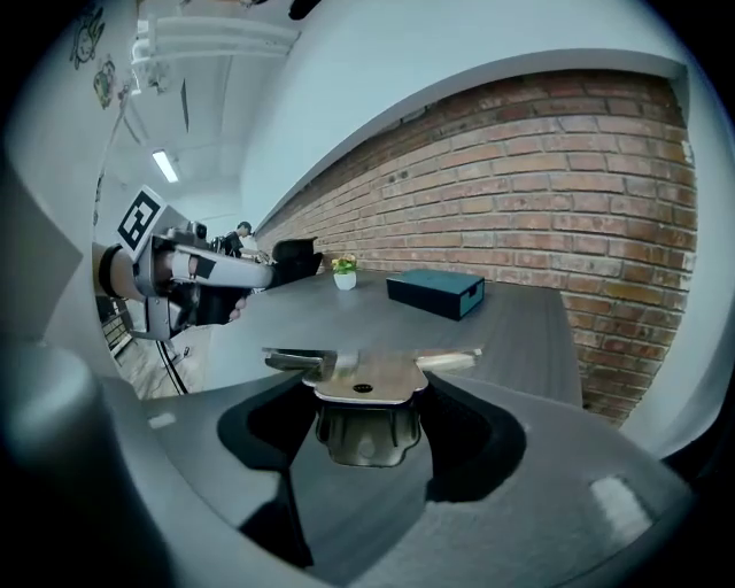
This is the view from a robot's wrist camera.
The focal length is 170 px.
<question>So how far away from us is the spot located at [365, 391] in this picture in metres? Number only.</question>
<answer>0.067</answer>
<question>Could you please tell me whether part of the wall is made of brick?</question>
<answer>Yes, part of the wall is exposed red brick.</answer>
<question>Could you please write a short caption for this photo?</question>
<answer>Gripper's view of a tabletop workspace</answer>
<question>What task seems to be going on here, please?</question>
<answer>Using hand-held grippers at a table</answer>
